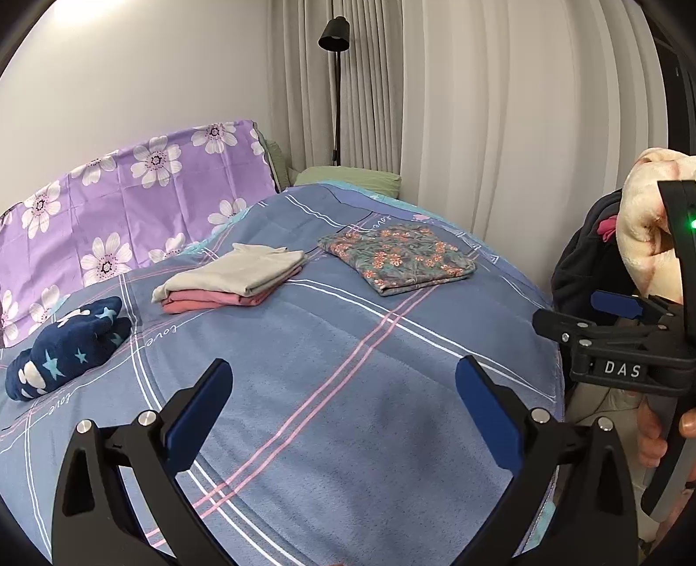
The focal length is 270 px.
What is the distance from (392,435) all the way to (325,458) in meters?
0.069

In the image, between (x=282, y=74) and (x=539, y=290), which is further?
(x=282, y=74)

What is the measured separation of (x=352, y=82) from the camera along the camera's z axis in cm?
97.0

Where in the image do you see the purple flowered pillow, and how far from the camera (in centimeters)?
(129, 202), 77.3 centimeters

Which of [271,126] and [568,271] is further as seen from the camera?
[271,126]

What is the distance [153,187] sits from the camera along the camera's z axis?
2.771ft

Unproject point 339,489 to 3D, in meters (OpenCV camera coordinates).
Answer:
(-0.007, 0.183, 0.190)

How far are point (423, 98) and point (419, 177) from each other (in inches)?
12.73

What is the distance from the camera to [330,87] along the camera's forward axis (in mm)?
1072

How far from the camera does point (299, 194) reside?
2.854 ft

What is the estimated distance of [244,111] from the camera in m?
1.220

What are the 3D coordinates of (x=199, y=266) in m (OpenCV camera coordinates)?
(-0.435, -0.048, 0.710)

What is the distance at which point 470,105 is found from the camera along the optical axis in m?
0.733

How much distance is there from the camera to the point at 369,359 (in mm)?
312

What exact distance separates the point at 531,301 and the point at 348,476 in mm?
503

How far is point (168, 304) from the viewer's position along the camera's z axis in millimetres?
480

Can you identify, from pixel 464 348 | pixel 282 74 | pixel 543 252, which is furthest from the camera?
pixel 282 74

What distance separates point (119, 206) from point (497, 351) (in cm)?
123.6
